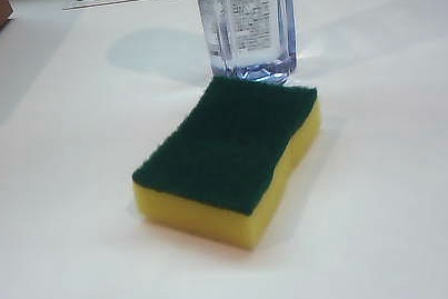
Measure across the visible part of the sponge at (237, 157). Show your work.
Actual span: about 6.9 cm
Edge pixels: (179, 126), (284, 183)
Apparent span = sqrt((284 - 179)^2 + (183 - 126)^2) = 119 px
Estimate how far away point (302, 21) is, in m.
0.420
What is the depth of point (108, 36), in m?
0.462
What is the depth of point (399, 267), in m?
0.229
